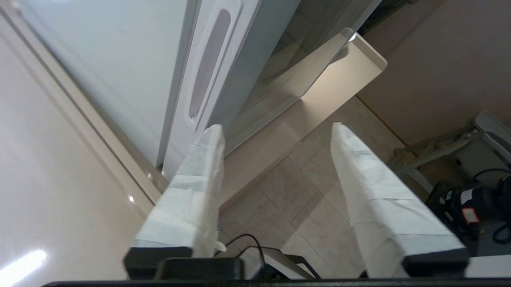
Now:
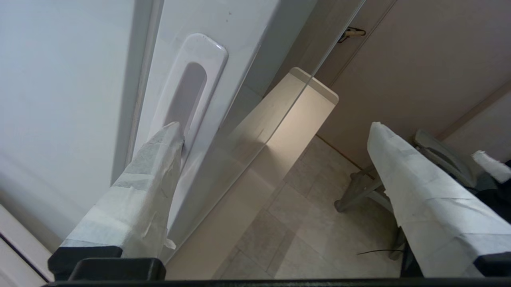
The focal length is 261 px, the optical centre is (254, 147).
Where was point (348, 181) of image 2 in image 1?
[390, 156]
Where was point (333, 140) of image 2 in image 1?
[380, 111]
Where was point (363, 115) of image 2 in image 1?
[420, 88]
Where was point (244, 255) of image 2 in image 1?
[273, 205]
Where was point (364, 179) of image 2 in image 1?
[407, 156]
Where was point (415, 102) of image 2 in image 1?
[486, 80]
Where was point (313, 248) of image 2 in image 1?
[339, 212]
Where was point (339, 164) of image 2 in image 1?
[383, 137]
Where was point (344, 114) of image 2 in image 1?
[399, 85]
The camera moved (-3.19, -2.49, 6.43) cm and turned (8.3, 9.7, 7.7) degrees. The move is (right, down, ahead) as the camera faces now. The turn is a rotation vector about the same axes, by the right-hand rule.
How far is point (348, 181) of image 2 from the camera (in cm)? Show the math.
Match in image 1: (390, 156)
Lens distortion: small
Without the rotation = (390, 156) rotated by (-8.3, -9.7, -7.7) degrees = (341, 178)
Parallax in x = 341 - 348 = -7 px, too small to triangulate
Estimated depth ≈ 205.7 cm
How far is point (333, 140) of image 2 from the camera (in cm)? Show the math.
Match in image 1: (380, 111)
Lens distortion: small
Without the rotation = (380, 111) rotated by (-8.3, -9.7, -7.7) degrees = (325, 138)
Parallax in x = 325 - 333 = -8 px, too small to triangulate
Estimated depth ≈ 216.6 cm
